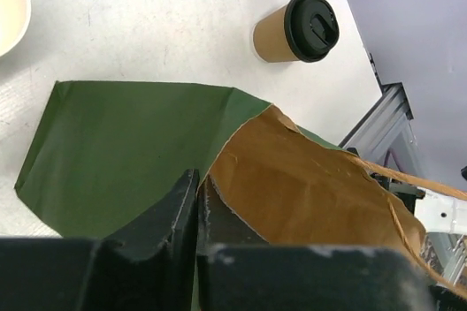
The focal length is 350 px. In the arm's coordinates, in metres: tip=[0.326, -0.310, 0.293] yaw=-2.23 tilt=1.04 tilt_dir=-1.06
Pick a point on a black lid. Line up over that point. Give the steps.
Black lid: at (311, 25)
Going straight down, the gripper lands at: (68, 159)
Gap right in the picture: about 0.262 m
Gap up in the picture: about 0.169 m
Picture right, in the arm's axes = (cos(yaw), sin(yaw)) = (cos(-2.23), sin(-2.23)) = (-0.612, -0.790)
Picture up, in the arm's axes = (-sin(yaw), cos(yaw)) = (0.790, -0.612)
Move = gap right * picture right + gap up * picture up = 0.262 * (-0.612, -0.790) + 0.169 * (0.790, -0.612) = (-0.027, -0.310) m
Goal = tip + move = (0.326, -0.310) + (-0.027, -0.310) = (0.299, -0.620) m
Distance to move = sqrt((-0.027)^2 + (-0.310)^2) = 0.311 m
Already lined up (within 0.02 m)? 0.311 >= 0.02, so no
